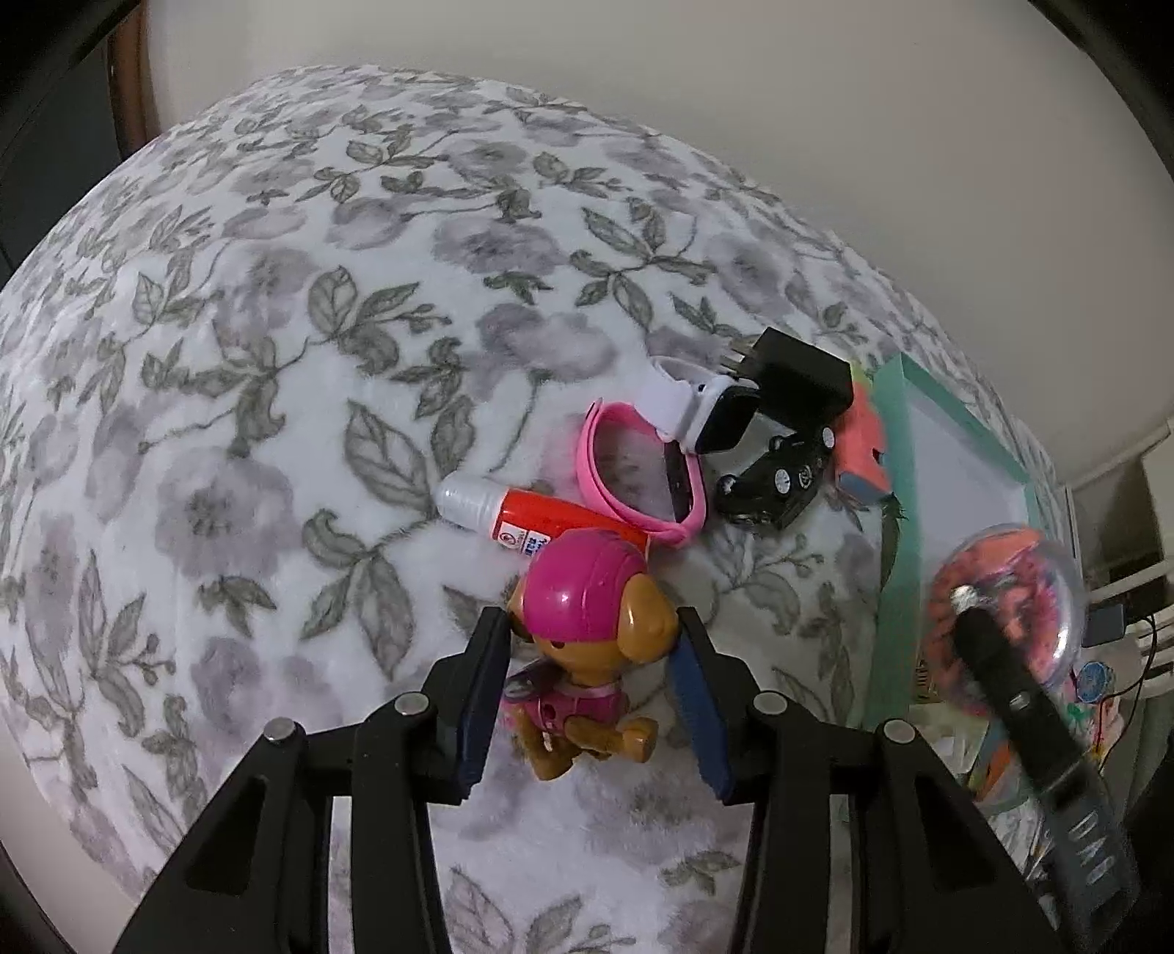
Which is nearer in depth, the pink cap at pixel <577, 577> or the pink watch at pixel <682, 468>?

pink cap

